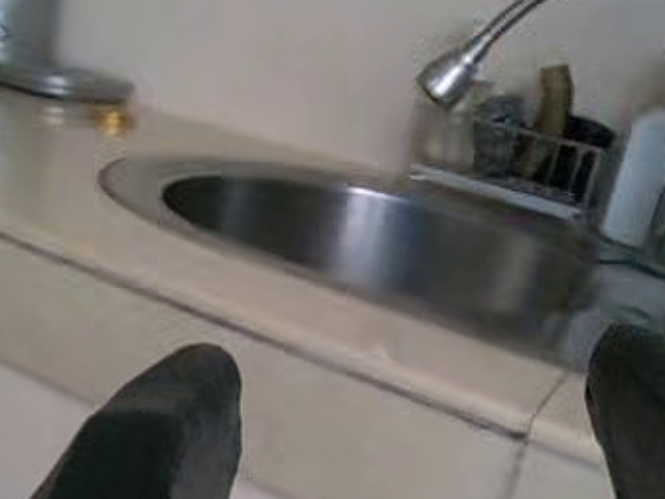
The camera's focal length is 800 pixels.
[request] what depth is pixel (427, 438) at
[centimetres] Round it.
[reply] Approximately 33 centimetres
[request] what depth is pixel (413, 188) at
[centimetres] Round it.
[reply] Approximately 87 centimetres
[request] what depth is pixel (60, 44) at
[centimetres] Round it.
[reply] Approximately 114 centimetres
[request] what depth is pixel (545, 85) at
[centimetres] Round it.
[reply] Approximately 79 centimetres
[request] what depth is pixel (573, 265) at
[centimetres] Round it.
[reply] Approximately 72 centimetres
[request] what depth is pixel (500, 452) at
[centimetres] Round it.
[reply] Approximately 32 centimetres
